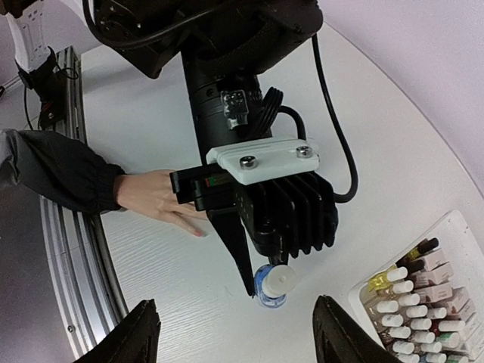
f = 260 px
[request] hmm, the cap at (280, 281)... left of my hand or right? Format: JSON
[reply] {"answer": "right"}
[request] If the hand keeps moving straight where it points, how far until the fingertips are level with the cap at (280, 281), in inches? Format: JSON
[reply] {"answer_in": 1.9}
